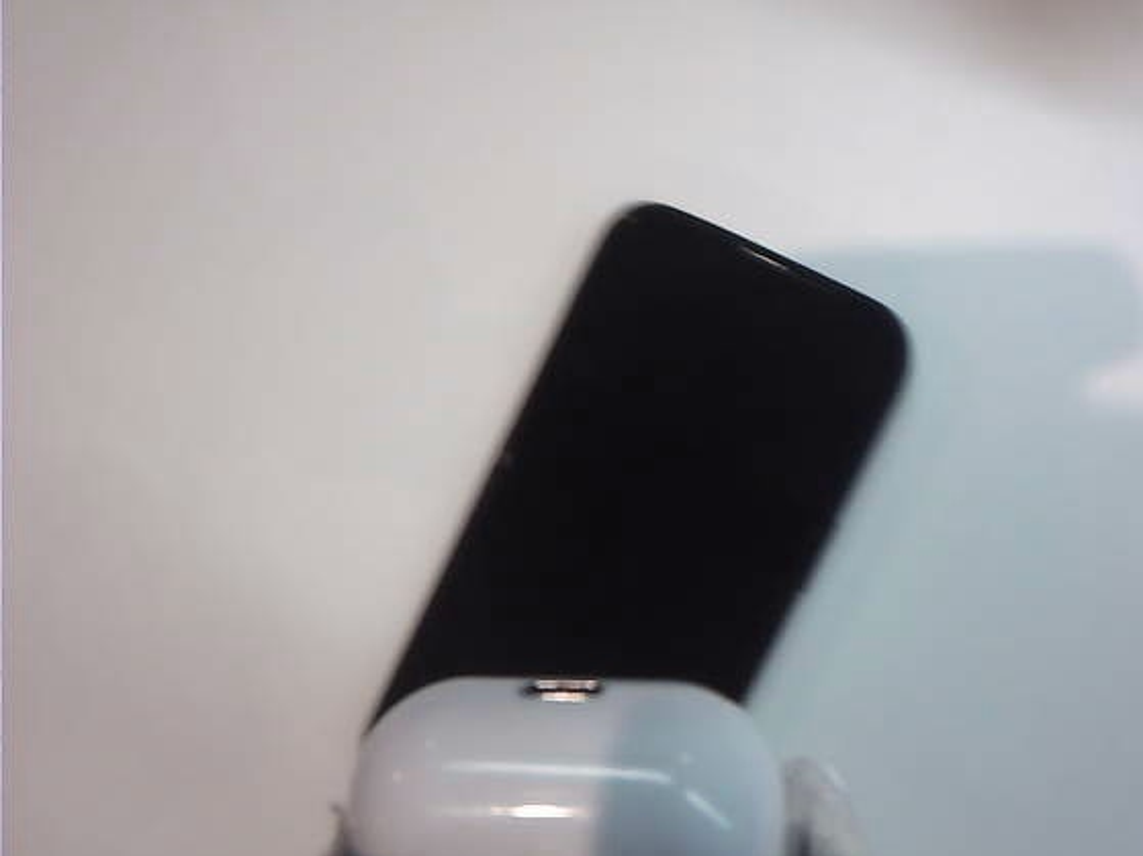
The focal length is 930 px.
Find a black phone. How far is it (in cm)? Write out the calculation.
Pixel: (706, 407)
Endpoints: (504, 447), (798, 589)
Apparent size = √((798 − 504)² + (589 − 447)²) = 326 px
Actual size ≈ 8.0 cm
Depth = focal length × actual size ÷ apparent size = 930 × 8.0 ÷ 326 = 22.8 cm
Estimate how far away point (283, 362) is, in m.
0.262
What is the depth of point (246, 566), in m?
0.260
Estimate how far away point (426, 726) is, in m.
0.092
